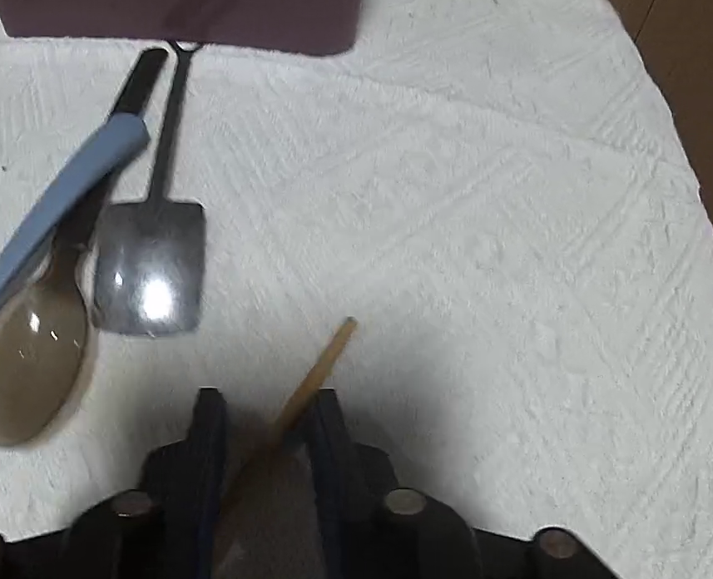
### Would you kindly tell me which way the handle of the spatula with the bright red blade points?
The spatula's blade is shiny grey, not red; its handle points toward the top of the picture.

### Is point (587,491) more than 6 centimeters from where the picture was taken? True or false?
true

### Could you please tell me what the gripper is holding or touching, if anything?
A thin wooden stick or handle is between the gripper's jaws, and it appears to be held there.

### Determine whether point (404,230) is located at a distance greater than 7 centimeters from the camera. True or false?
true

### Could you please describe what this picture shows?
A dark gripper with a thin wooden stick between its jaws is over a white textured cloth, with a grey spatula, a brownish spoon and a blue handle-like object to the left and part of a dark purple object at the top.

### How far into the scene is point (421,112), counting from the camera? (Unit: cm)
19.1

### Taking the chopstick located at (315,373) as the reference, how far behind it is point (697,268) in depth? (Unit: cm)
3.8

